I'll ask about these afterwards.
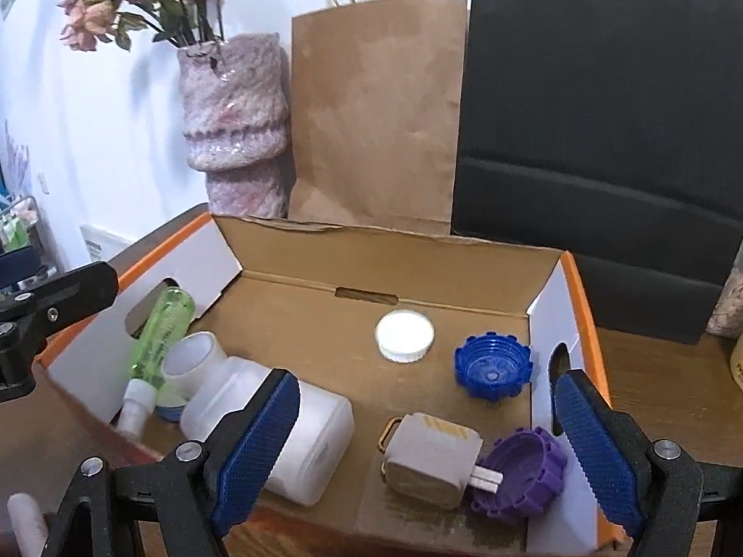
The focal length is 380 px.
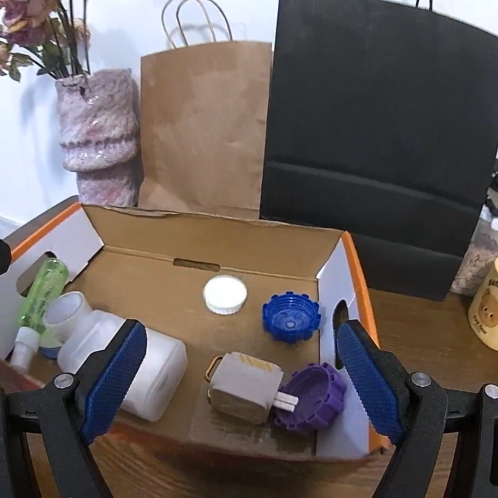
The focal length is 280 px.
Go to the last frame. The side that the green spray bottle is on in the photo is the left.
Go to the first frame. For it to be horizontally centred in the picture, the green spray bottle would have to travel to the right.
